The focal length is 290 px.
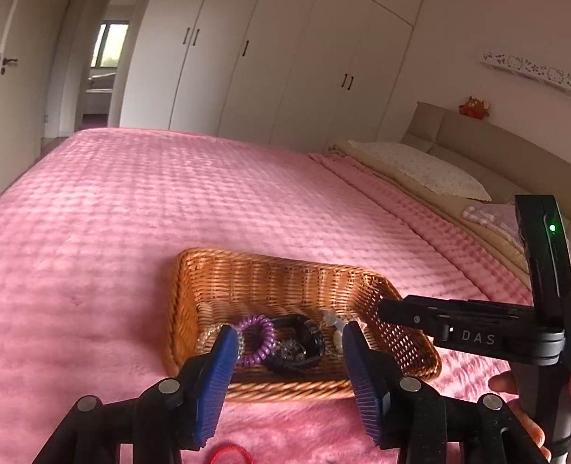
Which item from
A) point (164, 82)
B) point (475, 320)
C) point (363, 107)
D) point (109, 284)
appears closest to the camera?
point (475, 320)

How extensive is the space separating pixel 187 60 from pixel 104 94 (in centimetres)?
273.5

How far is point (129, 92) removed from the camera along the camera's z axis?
151.4cm

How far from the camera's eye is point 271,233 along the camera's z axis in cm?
54.3

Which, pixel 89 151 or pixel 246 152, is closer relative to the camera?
pixel 89 151

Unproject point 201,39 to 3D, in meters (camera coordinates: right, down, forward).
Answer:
(-0.549, -1.284, 1.521)

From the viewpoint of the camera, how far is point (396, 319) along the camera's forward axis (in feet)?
0.649

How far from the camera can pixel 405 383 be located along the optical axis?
2.97 inches

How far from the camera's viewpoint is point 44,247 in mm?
308

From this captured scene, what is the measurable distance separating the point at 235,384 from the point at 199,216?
0.385 meters

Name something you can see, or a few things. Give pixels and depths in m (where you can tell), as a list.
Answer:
- purple coiled spiral band (257, 341)
- fluffy pink bedspread (129, 232): 0.410 m
- shallow rectangular woven wicker basket (292, 278): 0.363 m

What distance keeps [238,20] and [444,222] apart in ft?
5.785

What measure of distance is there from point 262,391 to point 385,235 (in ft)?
2.066

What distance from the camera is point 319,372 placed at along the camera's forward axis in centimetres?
26.3

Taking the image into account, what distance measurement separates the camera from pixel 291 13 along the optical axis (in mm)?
1617

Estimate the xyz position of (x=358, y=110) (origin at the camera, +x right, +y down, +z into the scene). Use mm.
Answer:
(609, -1039, 2231)

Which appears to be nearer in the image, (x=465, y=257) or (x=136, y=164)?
(x=136, y=164)

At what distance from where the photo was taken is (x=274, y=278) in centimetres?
35.6
